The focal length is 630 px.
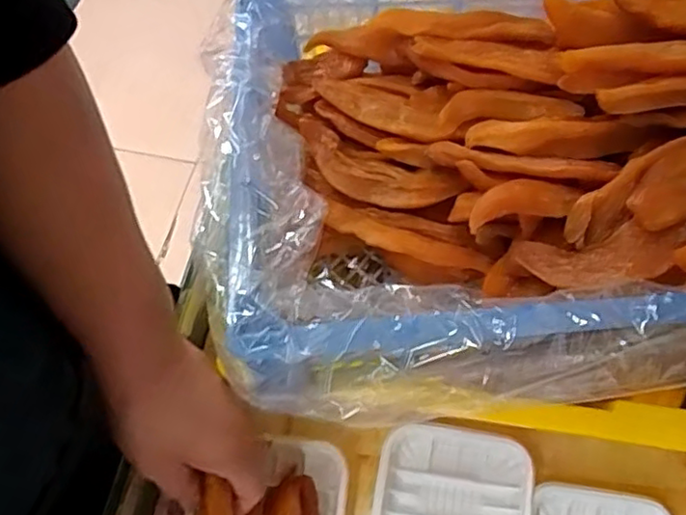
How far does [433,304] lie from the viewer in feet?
1.07

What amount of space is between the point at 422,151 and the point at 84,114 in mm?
206

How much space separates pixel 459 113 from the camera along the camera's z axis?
41.6 centimetres

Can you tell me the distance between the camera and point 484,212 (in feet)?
1.22

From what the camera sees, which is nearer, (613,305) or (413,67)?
(613,305)

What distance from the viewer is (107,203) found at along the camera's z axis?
0.34m

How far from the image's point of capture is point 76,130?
32.5 centimetres

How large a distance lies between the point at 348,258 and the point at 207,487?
6.28 inches

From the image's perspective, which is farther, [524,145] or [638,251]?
[524,145]

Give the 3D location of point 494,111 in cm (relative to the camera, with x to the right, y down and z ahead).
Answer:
(10.3, -10.0, 41.2)

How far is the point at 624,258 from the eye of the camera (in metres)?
0.35

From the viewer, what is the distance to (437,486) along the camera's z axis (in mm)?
474

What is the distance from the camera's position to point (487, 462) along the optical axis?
471 millimetres

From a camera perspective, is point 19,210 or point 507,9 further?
point 507,9

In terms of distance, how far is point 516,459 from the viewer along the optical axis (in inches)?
18.28

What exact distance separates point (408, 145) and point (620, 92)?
14.2 centimetres

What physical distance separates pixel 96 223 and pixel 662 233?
0.30 metres

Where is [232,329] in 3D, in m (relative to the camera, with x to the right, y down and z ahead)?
(-0.052, 0.033, 0.319)

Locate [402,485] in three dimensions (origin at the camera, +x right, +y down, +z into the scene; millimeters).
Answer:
(46, 164, 476)

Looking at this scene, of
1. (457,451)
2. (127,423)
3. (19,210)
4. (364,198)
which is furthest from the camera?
(457,451)

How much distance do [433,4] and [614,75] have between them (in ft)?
0.48

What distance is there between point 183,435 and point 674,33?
0.38 m

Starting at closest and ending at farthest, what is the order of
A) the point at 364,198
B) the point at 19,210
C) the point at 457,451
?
the point at 19,210 < the point at 364,198 < the point at 457,451
